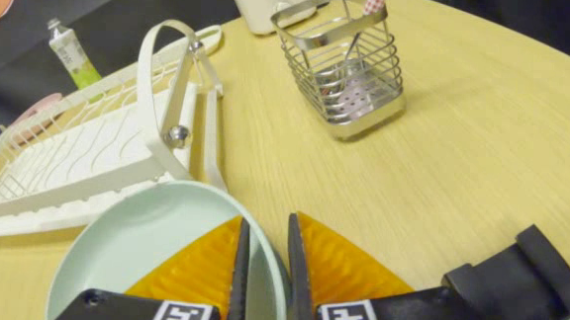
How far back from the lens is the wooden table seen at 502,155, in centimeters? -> 19.7 centimeters
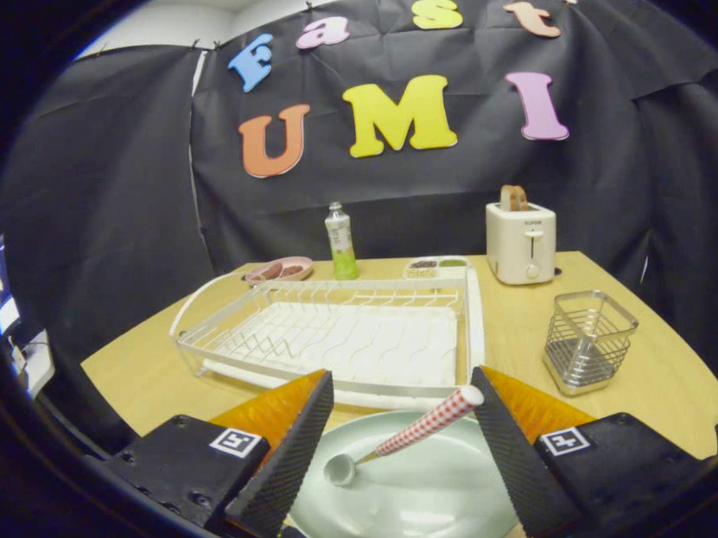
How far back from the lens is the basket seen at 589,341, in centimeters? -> 18.9 centimeters
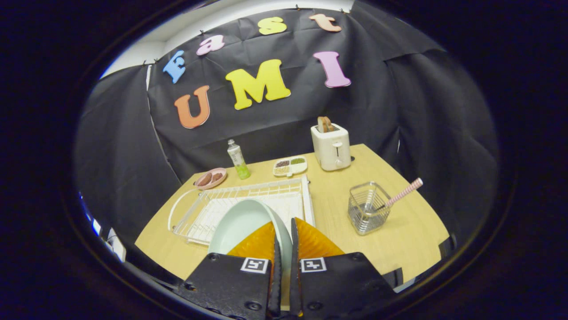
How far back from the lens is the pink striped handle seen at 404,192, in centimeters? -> 19.6 centimeters
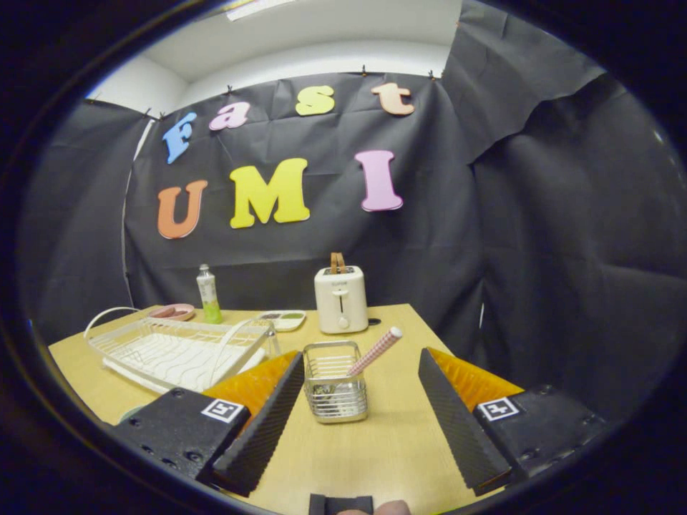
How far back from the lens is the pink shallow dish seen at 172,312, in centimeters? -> 69.9 centimeters
